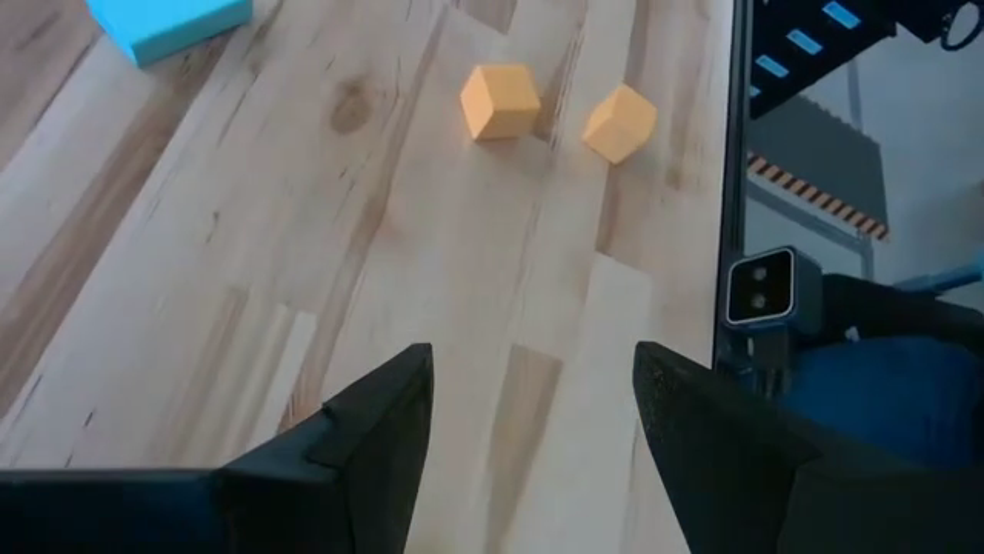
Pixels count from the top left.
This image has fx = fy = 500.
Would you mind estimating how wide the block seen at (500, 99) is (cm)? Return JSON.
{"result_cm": 4.3}

